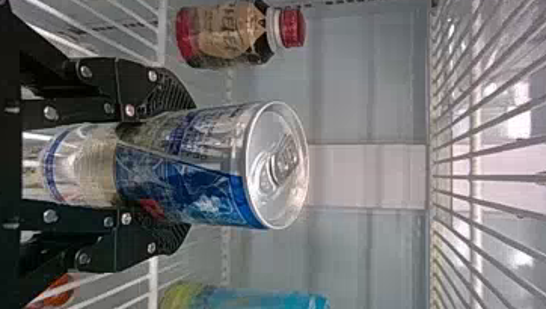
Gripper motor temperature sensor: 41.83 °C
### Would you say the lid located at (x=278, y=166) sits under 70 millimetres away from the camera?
no

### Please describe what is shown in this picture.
A black robotic gripper holds a beverage can in front of white wire shelving, with other drink containers nearby.

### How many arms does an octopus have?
An octopus has eight arms.

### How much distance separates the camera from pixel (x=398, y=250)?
424 millimetres

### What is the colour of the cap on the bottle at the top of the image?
The cap on the bottle is red.

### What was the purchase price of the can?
The photo cannot tell.

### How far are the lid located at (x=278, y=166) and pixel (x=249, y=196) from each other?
21 millimetres

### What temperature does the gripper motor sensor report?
The gripper motor sensor reports 41.83 °C.

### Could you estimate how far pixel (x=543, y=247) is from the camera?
368 millimetres

